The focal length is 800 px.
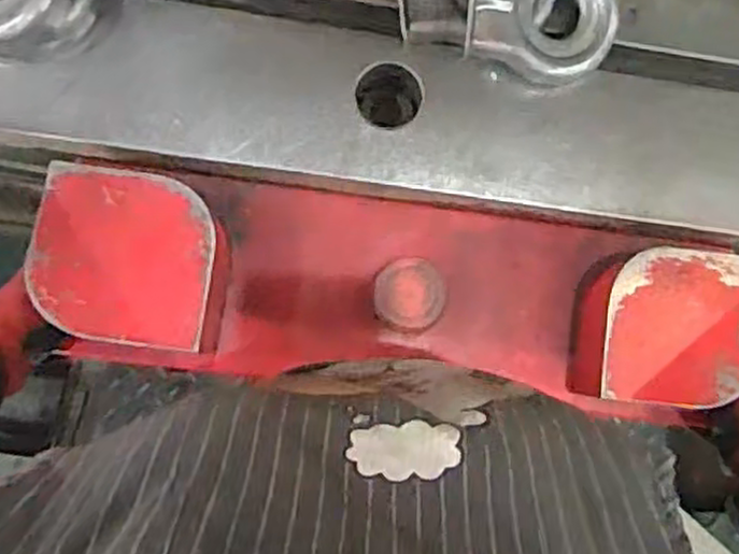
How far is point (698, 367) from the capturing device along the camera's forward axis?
1.892ft

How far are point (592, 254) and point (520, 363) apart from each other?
0.364ft

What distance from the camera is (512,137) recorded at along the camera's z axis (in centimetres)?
62.8

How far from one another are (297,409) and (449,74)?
0.372 m

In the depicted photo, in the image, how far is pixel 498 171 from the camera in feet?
2.055

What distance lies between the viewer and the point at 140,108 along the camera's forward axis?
615mm

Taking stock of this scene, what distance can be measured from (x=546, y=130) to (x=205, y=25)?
0.278 metres

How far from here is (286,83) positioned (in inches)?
24.53

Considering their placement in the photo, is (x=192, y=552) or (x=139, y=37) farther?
(x=139, y=37)

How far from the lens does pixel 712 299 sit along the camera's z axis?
0.583 meters

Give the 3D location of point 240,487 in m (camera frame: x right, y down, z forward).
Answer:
(-0.044, 0.074, 0.290)

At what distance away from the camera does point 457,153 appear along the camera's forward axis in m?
0.625

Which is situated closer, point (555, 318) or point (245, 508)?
point (245, 508)

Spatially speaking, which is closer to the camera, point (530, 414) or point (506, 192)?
point (530, 414)

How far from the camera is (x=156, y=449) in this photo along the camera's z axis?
1.018 ft

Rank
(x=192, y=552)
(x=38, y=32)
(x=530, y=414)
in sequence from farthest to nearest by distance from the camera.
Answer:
(x=38, y=32) > (x=530, y=414) > (x=192, y=552)

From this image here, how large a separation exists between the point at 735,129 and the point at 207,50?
428mm

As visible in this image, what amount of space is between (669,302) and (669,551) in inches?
13.62

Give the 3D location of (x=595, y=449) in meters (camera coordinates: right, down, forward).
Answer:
(0.093, 0.071, 0.323)

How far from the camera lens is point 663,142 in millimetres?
630

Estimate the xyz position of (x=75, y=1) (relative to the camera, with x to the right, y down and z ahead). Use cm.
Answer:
(-20.8, -19.8, 59.9)

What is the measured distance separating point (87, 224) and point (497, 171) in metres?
0.301

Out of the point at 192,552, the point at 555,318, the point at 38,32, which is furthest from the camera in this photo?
the point at 555,318
